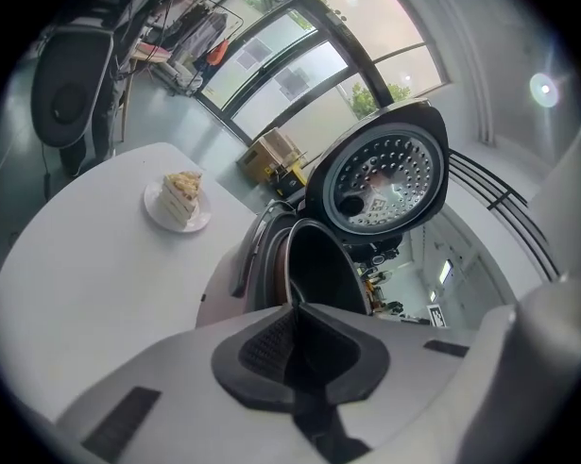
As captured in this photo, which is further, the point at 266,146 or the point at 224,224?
the point at 266,146

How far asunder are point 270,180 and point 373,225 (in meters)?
2.437

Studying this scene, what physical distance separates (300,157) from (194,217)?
280.0cm

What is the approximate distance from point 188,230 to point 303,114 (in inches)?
111.00

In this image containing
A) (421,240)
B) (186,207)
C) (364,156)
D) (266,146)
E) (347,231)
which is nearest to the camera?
(364,156)

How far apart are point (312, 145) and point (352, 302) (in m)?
2.894

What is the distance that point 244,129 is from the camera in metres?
2.288

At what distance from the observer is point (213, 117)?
194.2 centimetres

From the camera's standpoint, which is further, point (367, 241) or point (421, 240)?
point (421, 240)

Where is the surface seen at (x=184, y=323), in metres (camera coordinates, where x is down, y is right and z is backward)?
(0.145, -0.169, -0.174)

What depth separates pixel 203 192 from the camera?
0.318 m

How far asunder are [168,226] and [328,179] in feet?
0.962

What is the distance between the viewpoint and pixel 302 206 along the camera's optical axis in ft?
0.821

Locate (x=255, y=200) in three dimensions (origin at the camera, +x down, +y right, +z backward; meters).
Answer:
(-0.446, -0.493, -1.952)

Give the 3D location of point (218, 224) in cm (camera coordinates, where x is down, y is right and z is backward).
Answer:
(-1.7, -17.5, -32.8)

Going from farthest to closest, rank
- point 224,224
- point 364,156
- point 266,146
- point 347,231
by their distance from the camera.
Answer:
point 266,146 > point 224,224 > point 347,231 > point 364,156

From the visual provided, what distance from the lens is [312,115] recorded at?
6.884 ft

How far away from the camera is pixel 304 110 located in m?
2.048

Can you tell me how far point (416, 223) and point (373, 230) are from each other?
4.04 inches

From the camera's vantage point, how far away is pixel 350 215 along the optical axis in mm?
263

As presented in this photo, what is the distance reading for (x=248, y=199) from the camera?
184.8cm

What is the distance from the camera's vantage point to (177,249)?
22.2 cm

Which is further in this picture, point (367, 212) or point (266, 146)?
point (266, 146)
